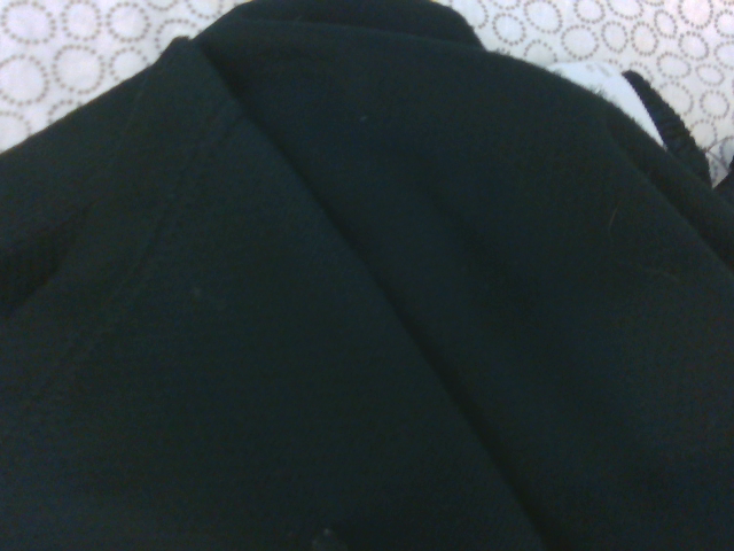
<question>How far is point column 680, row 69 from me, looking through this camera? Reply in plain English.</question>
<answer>It's 0.286 m away.</answer>
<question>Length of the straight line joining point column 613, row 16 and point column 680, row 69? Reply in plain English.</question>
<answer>It's about 0.035 m.</answer>
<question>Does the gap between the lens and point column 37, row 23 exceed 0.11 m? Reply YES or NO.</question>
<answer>YES.</answer>
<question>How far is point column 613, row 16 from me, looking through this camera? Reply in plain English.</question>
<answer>It's about 0.285 m away.</answer>
